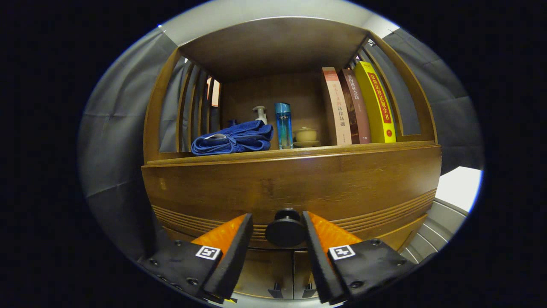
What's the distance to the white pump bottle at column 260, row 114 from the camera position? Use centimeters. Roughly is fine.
50 cm
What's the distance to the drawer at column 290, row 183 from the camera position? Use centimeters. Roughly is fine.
17 cm
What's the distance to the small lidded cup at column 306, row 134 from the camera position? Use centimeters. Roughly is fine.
47 cm
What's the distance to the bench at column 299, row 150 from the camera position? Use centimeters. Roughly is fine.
16 cm
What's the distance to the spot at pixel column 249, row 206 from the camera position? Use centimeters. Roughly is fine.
18 cm
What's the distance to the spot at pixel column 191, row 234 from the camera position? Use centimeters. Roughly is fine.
18 cm
